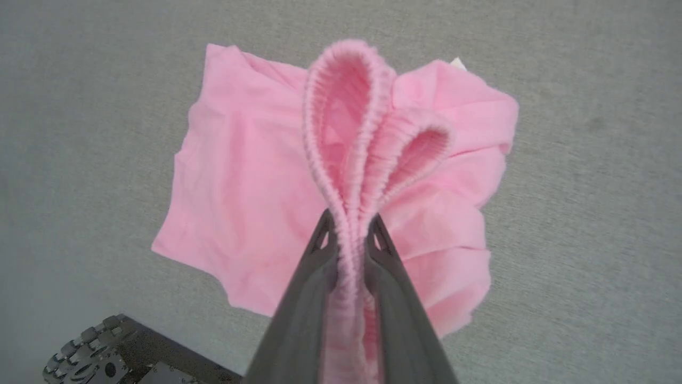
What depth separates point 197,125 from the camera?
7.69 inches

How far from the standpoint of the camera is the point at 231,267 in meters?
0.181

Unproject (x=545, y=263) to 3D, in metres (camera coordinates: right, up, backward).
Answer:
(0.125, -0.044, -0.158)

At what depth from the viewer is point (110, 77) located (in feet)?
0.760

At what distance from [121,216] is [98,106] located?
0.104 meters

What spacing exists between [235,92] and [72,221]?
0.206 meters

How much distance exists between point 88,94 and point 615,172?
0.421 m

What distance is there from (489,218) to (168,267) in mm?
243

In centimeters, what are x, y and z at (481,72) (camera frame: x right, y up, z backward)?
(9.6, 8.1, -17.8)

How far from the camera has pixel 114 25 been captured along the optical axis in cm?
24.0

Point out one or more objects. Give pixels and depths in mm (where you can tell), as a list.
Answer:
- gathered waistband (341, 106)
- label (457, 63): 185 mm

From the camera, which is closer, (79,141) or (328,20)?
(328,20)

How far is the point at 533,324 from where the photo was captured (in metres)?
0.157

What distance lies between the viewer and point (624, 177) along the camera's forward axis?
0.156 meters

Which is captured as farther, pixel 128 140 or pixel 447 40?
pixel 128 140

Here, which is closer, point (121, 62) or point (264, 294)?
point (264, 294)

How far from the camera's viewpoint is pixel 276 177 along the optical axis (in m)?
0.182

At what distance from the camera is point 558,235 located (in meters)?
0.158
